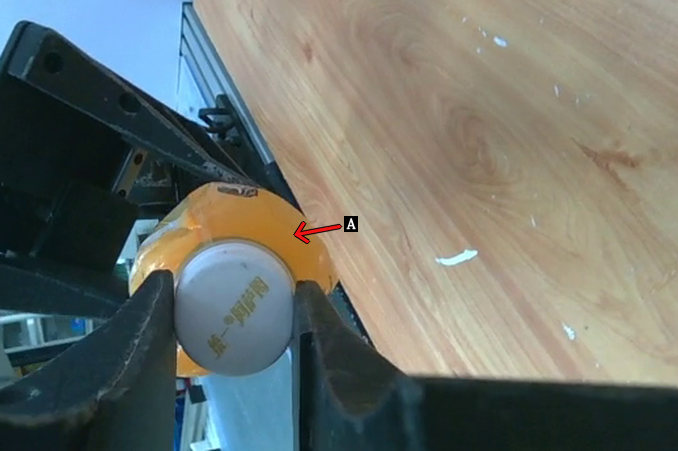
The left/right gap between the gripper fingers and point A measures fifteen millimetres right.
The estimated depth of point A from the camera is one hundred fifty-nine millimetres.
